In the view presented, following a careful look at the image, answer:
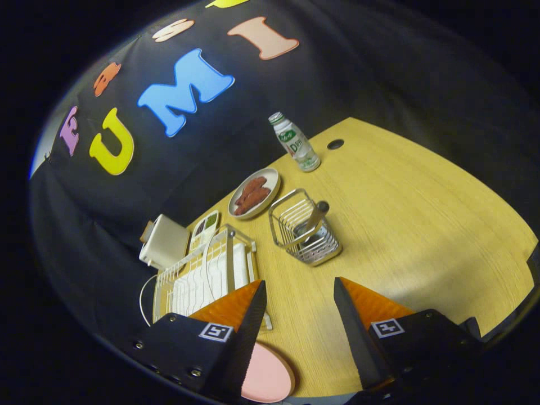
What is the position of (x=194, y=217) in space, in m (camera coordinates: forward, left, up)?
(0.853, 0.375, -0.079)

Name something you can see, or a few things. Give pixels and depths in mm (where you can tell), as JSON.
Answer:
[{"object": "small white boxy block", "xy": [164, 242], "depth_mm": 600}, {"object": "white wire dish rack", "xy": [205, 275]}, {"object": "green-and-white label", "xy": [296, 144], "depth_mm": 442}, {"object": "square metal wire basket", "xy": [303, 228]}]

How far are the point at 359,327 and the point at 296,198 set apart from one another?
40.3 cm

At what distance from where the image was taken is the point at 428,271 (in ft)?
0.502

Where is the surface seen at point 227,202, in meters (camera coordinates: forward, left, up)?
(0.728, 0.171, 0.000)

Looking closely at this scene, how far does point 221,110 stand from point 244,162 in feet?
0.847

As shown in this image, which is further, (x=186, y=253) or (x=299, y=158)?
(x=186, y=253)

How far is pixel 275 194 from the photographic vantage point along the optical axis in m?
0.509

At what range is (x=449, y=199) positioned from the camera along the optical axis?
18.9 centimetres

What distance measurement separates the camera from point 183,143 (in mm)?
645

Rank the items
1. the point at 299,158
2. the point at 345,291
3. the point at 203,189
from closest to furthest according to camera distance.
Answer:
the point at 345,291, the point at 299,158, the point at 203,189

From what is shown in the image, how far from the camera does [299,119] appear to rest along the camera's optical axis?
2.070ft

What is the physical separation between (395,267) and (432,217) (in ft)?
0.356

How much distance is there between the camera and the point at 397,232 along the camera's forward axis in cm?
22.9

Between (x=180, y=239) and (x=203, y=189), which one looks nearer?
(x=180, y=239)

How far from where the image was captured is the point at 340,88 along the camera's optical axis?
1.771 feet

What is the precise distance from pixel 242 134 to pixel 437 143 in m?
0.777

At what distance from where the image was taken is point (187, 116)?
0.581 metres
